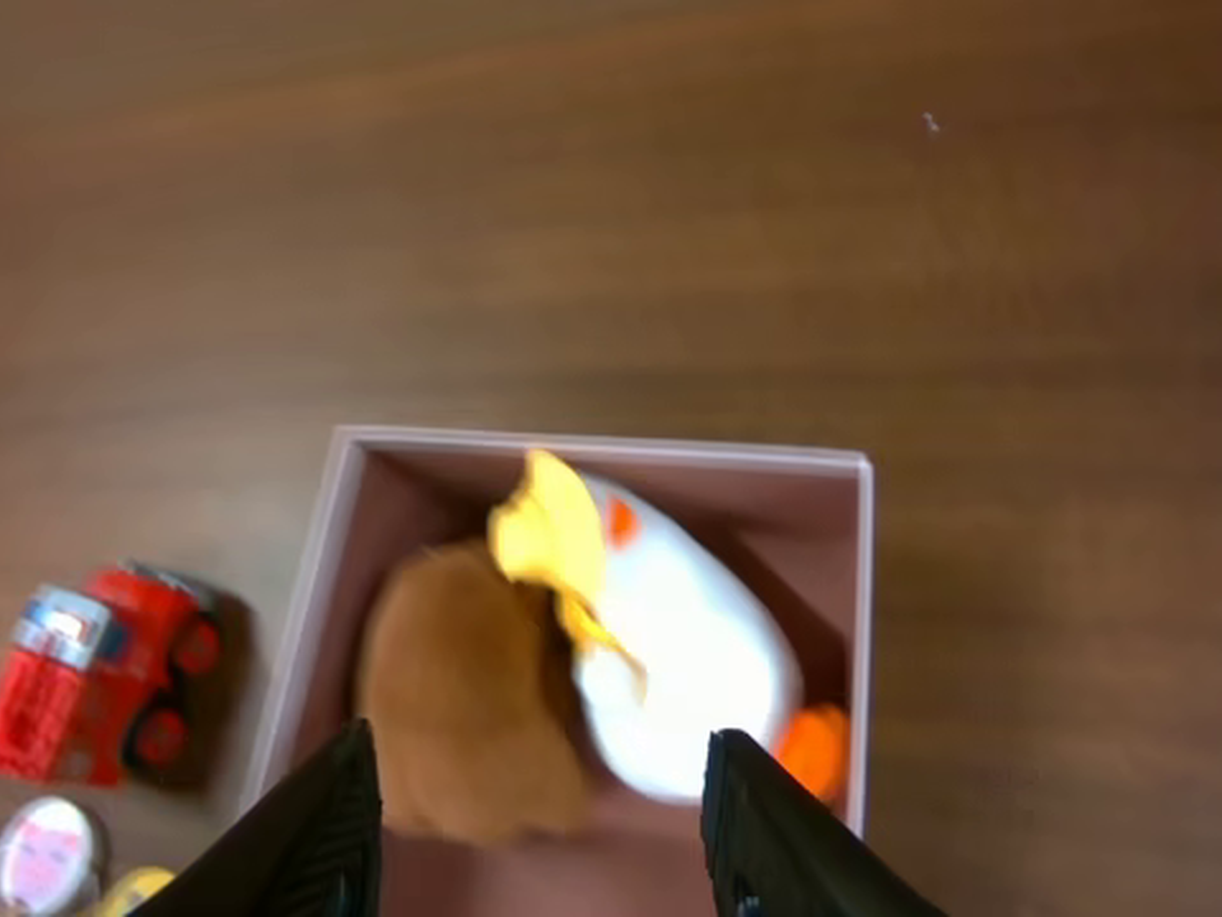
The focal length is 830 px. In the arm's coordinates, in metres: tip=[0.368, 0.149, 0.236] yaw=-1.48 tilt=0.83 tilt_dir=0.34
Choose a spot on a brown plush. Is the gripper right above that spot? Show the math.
Brown plush: pixel (467, 671)
Where the gripper would land: (723, 774)
Gap right in the image ≈ -0.079 m
Gap up in the image ≈ 0.032 m
Image right, in the arm's axes = (cos(yaw), sin(yaw)) = (cos(-1.48), sin(-1.48)) = (0.091, -0.996)
Image up, in the arm's axes = (-sin(yaw), cos(yaw)) = (0.996, 0.091)
Move = gap right × image right + gap up × image up = -0.079 × (0.091, -0.996) + 0.032 × (0.996, 0.091) = (0.025, 0.082) m
New position = tip + move = (0.368, 0.149) + (0.025, 0.082) = (0.393, 0.231) m
Distance to move = √(0.025² + 0.082²) = 0.086 m
Lined up (within 0.02 m)? 0.086 ≥ 0.02, so no
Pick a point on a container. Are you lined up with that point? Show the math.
Container: pixel (772, 500)
Where the gripper would land: (723, 774)
Gap right in the image ≈ 0.026 m
Gap up in the image ≈ 0.092 m
Image right, in the arm's axes = (cos(yaw), sin(yaw)) = (cos(-1.48), sin(-1.48)) = (0.091, -0.996)
Image up, in the arm's axes = (-sin(yaw), cos(yaw)) = (0.996, 0.091)
Move = gap right × image right + gap up × image up = 0.026 × (0.091, -0.996) + 0.092 × (0.996, 0.091) = (0.094, -0.018) m
New position = tip + move = (0.368, 0.149) + (0.094, -0.018) = (0.462, 0.131) m
Distance to move = √(0.094² + (-0.018)²) = 0.096 m
Lined up (within 0.02 m)? 0.096 ≥ 0.02, so no
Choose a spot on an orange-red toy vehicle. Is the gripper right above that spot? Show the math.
Orange-red toy vehicle: pixel (115, 640)
Where the gripper would land: (723, 774)
Gap right in the image ≈ -0.250 m
Gap up in the image ≈ 0.051 m
Image right, in the arm's axes = (cos(yaw), sin(yaw)) = (cos(-1.48), sin(-1.48)) = (0.091, -0.996)
Image up, in the arm's axes = (-sin(yaw), cos(yaw)) = (0.996, 0.091)
Move = gap right × image right + gap up × image up = -0.250 × (0.091, -0.996) + 0.051 × (0.996, 0.091) = (0.028, 0.254) m
New position = tip + move = (0.368, 0.149) + (0.028, 0.254) = (0.396, 0.403) m
Distance to move = √(0.028² + 0.254²) = 0.256 m
Lined up (within 0.02 m)? 0.256 ≥ 0.02, so no
